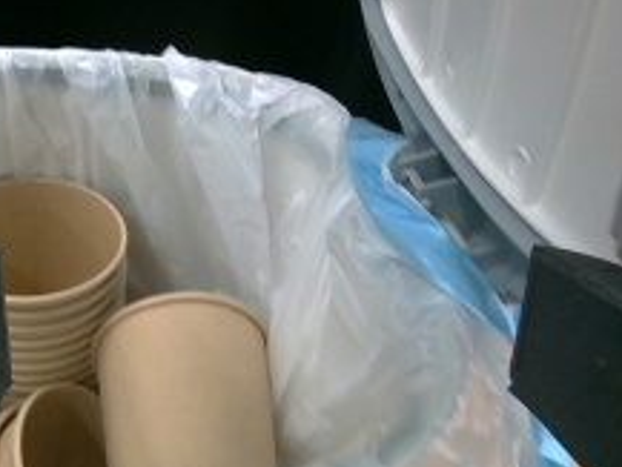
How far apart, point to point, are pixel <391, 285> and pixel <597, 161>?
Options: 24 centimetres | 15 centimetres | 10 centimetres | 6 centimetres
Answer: 6 centimetres
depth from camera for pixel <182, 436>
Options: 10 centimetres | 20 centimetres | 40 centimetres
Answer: 20 centimetres
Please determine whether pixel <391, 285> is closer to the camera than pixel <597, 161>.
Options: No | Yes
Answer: No
